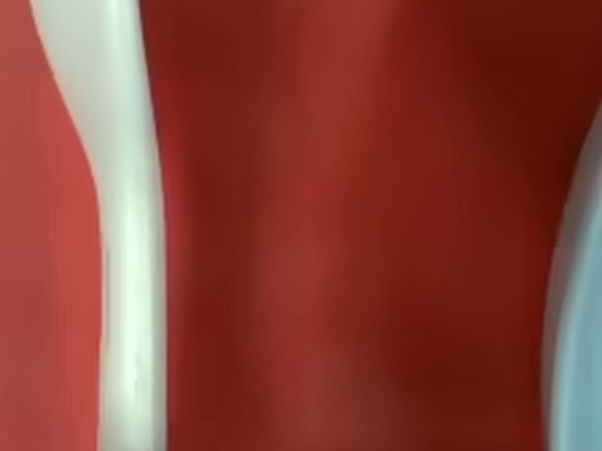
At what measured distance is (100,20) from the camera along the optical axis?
0.093 m

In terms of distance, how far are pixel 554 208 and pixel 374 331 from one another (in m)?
0.027

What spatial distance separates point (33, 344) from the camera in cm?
10.8

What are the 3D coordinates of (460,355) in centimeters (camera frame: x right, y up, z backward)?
(2.0, -1.7, -11.9)

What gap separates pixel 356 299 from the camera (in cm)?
11.5

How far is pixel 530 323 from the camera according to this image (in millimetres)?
119

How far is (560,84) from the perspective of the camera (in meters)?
0.113

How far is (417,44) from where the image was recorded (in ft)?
0.357

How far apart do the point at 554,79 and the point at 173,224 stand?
0.049 meters

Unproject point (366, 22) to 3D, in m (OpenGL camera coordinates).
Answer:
(0.007, 0.024, -0.107)

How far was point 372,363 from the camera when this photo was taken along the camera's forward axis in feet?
0.384

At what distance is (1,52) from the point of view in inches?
3.82

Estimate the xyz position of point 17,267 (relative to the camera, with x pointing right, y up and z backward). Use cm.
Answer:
(-3.5, -0.5, -10.4)

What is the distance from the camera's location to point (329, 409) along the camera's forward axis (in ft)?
0.386

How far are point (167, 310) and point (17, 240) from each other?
2.1cm

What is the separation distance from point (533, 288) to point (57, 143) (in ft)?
0.206

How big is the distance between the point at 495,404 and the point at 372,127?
4.1cm
